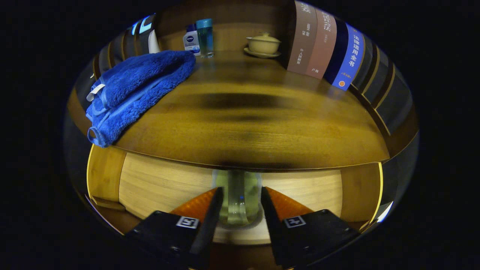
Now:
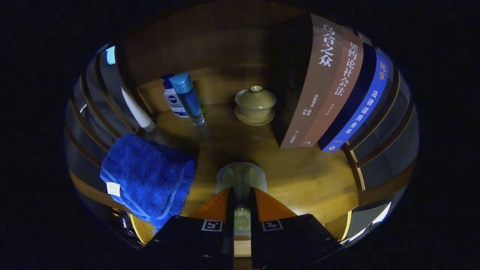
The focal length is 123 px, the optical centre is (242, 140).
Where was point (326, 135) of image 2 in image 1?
[330, 68]
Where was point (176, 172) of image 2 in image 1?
[174, 61]
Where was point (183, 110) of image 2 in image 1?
[196, 47]
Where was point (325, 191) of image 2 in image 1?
[346, 116]
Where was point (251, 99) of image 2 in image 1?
[259, 37]
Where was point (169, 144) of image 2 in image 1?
hidden
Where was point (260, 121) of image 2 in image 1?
[267, 55]
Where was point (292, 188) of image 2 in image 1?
[306, 99]
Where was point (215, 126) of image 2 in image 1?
[223, 59]
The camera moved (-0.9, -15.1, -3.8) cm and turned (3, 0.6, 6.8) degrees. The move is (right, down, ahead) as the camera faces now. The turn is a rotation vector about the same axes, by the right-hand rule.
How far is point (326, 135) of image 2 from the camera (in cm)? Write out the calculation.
Match in image 1: (330, 68)
Lens distortion: too large to triangulate
Estimated depth ≈ 19.0 cm
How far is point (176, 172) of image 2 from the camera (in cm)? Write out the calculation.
Match in image 1: (174, 61)
Lens distortion: too large to triangulate
Estimated depth ≈ 14.9 cm
